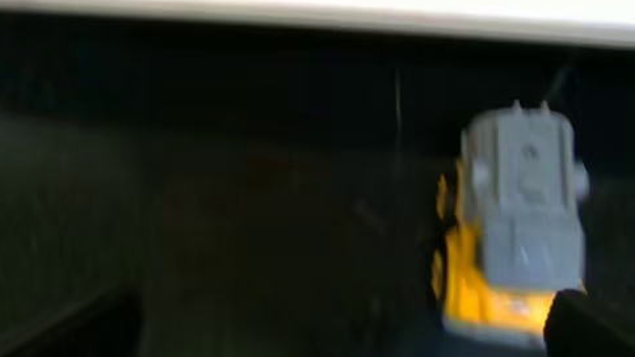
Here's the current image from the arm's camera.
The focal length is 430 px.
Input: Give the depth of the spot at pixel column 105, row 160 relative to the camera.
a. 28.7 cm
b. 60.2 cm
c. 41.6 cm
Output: a
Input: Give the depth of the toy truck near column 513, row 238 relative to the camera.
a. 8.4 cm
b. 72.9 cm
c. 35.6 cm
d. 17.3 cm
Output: d
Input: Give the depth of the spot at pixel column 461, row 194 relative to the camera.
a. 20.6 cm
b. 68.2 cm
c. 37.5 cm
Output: a
